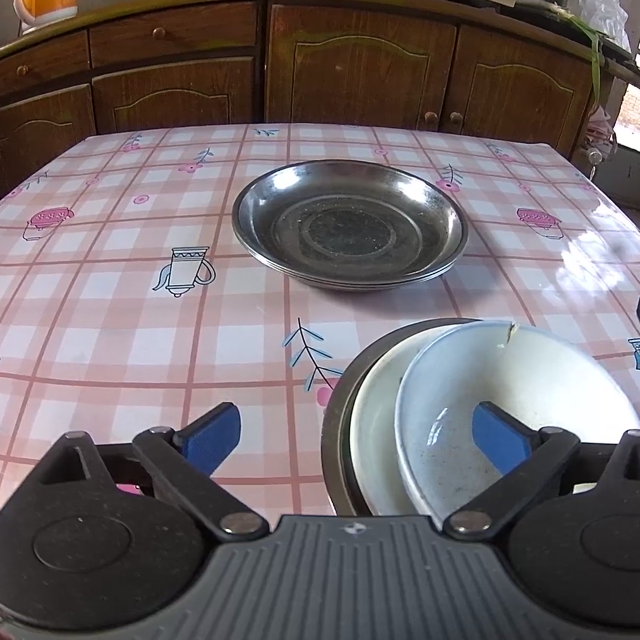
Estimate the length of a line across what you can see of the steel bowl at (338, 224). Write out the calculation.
True span ≈ 20.4 cm
Opposite edges: (232, 210), (466, 241)
Span in pixels = √((466 - 232)² + (241 - 210)²) = 236 px
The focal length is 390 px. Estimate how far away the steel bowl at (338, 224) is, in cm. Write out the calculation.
Depth = focal length · true span / span in pixels = 390 · 20.4 / 236 = 33.7 cm
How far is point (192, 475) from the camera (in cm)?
7.1
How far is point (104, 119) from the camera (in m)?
0.63
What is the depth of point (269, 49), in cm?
60.1
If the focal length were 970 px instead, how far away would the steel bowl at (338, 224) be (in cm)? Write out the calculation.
Depth = focal length · true span / span in pixels = 970 · 20.4 / 236 = 83.8 cm
